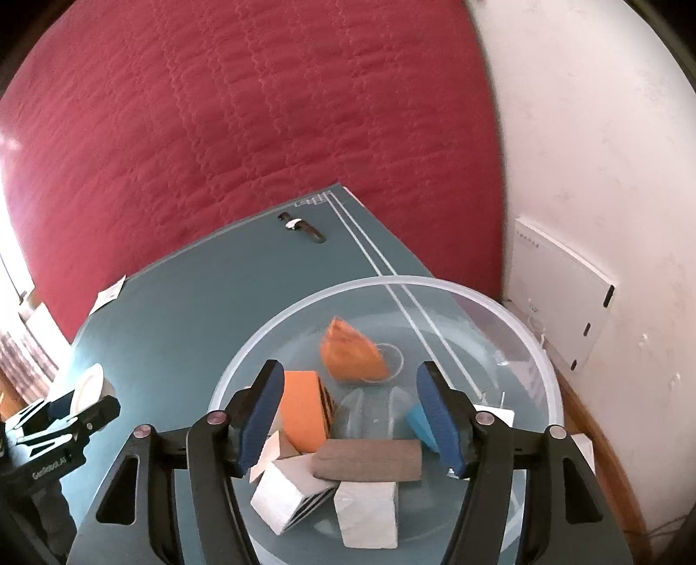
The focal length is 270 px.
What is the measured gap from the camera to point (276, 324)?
0.689 feet

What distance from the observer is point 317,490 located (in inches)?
4.45

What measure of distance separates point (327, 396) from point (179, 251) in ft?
1.946

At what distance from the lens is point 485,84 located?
0.499 meters

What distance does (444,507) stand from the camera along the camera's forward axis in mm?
108

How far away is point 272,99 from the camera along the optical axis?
0.461m

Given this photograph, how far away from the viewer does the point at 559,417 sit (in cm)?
9.8

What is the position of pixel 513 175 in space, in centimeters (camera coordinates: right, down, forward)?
(49.5, -36.2, 63.9)

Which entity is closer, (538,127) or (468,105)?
(538,127)

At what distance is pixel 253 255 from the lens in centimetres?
40.9

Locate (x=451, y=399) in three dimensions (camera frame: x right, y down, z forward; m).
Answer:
(0.035, 0.035, 0.082)

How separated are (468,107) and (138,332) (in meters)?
0.892

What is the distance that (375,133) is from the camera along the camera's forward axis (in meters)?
0.550

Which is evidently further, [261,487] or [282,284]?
[282,284]

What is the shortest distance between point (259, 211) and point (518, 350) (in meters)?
0.604

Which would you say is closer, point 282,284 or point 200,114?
point 282,284

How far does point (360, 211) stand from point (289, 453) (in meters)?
0.378
